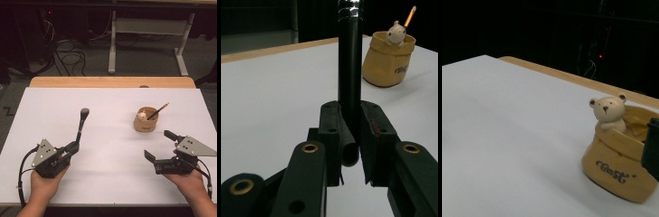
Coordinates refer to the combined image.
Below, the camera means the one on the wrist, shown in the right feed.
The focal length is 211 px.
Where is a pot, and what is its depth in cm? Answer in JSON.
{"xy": [620, 160], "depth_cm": 20.0}
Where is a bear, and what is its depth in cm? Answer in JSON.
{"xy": [608, 112], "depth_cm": 19.3}
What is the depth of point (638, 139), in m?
0.245
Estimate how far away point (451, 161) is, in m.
0.272
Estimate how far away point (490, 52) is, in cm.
158.5
